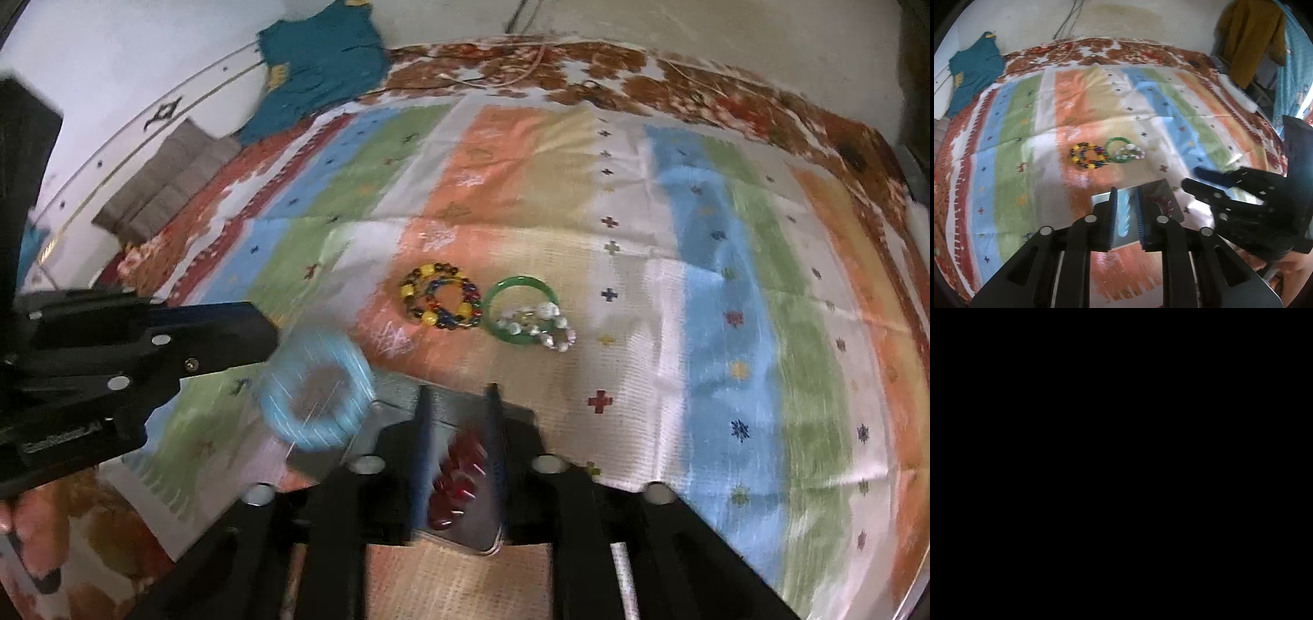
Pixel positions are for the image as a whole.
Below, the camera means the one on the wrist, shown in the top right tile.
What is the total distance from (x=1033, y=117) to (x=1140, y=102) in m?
0.353

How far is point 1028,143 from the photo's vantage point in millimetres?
300

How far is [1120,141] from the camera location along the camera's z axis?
0.377m

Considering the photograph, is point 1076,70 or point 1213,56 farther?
point 1213,56

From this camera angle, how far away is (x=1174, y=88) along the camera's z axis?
612 mm

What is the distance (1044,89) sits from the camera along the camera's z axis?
1.438 ft

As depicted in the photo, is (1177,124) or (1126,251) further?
(1177,124)

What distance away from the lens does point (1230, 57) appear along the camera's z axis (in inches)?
30.69

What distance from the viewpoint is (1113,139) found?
0.375 meters

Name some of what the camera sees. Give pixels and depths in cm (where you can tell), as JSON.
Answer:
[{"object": "metal tray", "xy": [1159, 190], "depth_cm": 26.6}, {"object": "mustard garment", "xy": [1251, 36]}, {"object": "striped cloth", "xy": [1028, 119], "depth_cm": 35.6}, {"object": "teal garment", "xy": [974, 73]}, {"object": "green bangle", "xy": [1119, 150]}, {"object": "clear bead bracelet", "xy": [1131, 153]}]

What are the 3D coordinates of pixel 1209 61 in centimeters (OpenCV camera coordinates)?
(71.7, -80.8, 89.5)

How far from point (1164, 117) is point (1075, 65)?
50.2 cm

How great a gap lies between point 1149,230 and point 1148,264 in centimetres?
21.2

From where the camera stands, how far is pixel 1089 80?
20.21 inches

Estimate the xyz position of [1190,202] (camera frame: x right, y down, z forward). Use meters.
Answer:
(0.145, 0.103, 0.293)

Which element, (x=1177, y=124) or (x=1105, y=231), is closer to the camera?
(x=1105, y=231)

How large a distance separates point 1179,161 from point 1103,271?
318 mm

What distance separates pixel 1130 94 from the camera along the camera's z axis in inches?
19.54
